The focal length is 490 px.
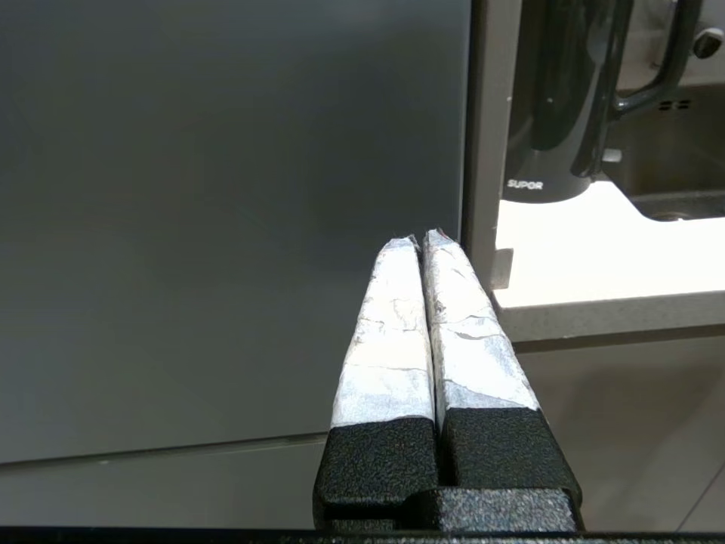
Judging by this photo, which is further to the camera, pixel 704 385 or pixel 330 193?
pixel 704 385

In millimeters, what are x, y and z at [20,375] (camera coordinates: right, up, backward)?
(-207, -63, -299)

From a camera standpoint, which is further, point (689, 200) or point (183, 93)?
point (689, 200)

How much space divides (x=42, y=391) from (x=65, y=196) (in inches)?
5.97

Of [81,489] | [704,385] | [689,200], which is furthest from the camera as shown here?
[689,200]

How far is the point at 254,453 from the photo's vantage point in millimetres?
367

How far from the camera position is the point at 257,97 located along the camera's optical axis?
0.205 metres

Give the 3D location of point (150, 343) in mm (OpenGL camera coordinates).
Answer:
(-124, -42, -292)

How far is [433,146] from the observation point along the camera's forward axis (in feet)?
0.723

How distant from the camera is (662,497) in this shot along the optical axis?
2.009 feet

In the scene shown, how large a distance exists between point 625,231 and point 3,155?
46.1 cm

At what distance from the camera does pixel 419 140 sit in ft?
0.717

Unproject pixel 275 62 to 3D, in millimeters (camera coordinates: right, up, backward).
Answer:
(-34, 83, -197)

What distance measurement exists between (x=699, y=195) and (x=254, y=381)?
2.934 feet

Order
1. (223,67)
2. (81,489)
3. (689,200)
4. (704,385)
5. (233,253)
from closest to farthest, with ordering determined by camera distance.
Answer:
1. (223,67)
2. (233,253)
3. (81,489)
4. (704,385)
5. (689,200)

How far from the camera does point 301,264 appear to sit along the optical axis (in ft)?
0.856

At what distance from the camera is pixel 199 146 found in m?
0.218

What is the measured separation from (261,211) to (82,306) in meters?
0.118

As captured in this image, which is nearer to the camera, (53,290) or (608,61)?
(53,290)

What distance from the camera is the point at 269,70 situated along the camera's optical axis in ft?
0.651

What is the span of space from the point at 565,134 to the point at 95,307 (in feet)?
1.330

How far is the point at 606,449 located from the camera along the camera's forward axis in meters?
0.537

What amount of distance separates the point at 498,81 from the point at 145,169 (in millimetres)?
199
